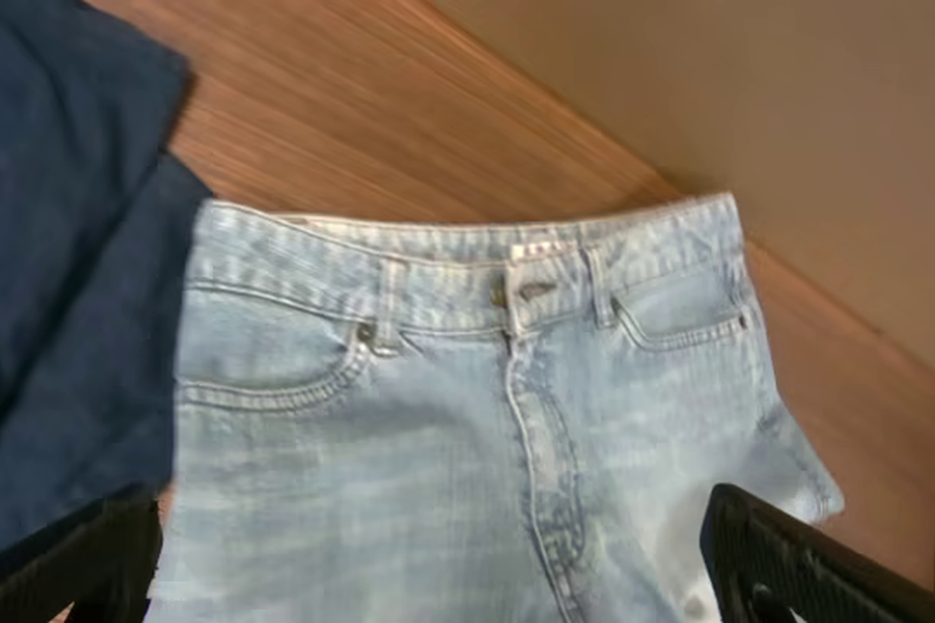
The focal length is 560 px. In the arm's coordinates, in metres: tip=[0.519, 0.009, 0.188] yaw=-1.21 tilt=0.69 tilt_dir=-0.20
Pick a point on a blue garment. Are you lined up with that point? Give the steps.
Blue garment: pixel (40, 199)
Going straight down, the gripper lands at: (270, 422)
Gap right in the picture ≈ -0.099 m
Gap up in the picture ≈ 0.093 m
Picture right, in the arm's axes = (cos(yaw), sin(yaw)) = (cos(-1.21), sin(-1.21)) = (0.353, -0.936)
Picture up, in the arm's axes = (-sin(yaw), cos(yaw)) = (0.936, 0.353)
Move = gap right × picture right + gap up × picture up = -0.099 × (0.353, -0.936) + 0.093 × (0.936, 0.353) = (0.052, 0.125) m
Target = tip + move = (0.519, 0.009) + (0.052, 0.125) = (0.571, 0.134) m
Distance to move = √(0.052² + 0.125²) = 0.135 m
Lined up (within 0.02 m)? 0.135 ≥ 0.02, so no
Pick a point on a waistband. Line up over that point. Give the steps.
Waistband: pixel (425, 277)
Going straight down, the gripper lands at: (270, 422)
Gap right in the picture ≈ 0.077 m
Gap up in the picture ≈ 0.076 m
Picture right, in the arm's axes = (cos(yaw), sin(yaw)) = (cos(-1.21), sin(-1.21)) = (0.353, -0.936)
Picture up, in the arm's axes = (-sin(yaw), cos(yaw)) = (0.936, 0.353)
Move = gap right × picture right + gap up × picture up = 0.077 × (0.353, -0.936) + 0.076 × (0.936, 0.353) = (0.098, -0.045) m
Target = tip + move = (0.519, 0.009) + (0.098, -0.045) = (0.617, -0.036) m
Distance to move = √(0.098² + (-0.045)²) = 0.108 m
Already lined up (within 0.02 m)? 0.108 ≥ 0.02, so no
